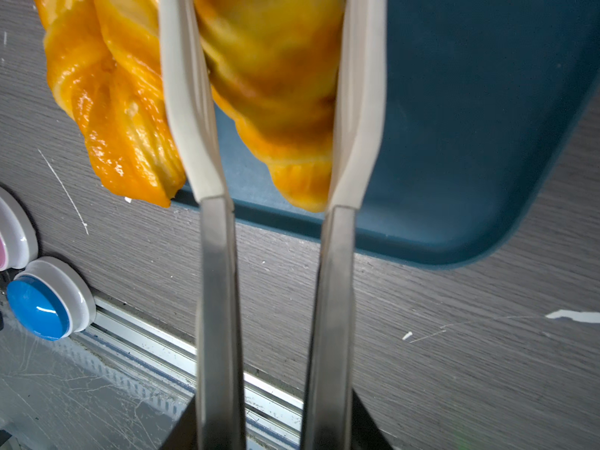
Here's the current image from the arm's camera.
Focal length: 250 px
What's the camera depth reading for the surface at (470,81)? Answer in cm. Leave out the unit. -> 12.3
Estimate how far from the lens the surface at (467,224) is. Answer in cm. Leave out the unit. -> 14.5
How far is the surface at (252,258) from me, looking through this camera? Answer in cm. Leave out the unit. -> 18.8
Taking 60 cm as the threshold, is the surface at (145,395) beyond it from the camera? Write 1 for yes and 0 for no. -> 0
Judging from the image, how far is the surface at (470,81) from the surface at (547,323)? Answer in cm. Leave out the unit. -> 13.4
Camera distance of the surface at (547,323)? Answer in cm. Leave out the unit. -> 15.8
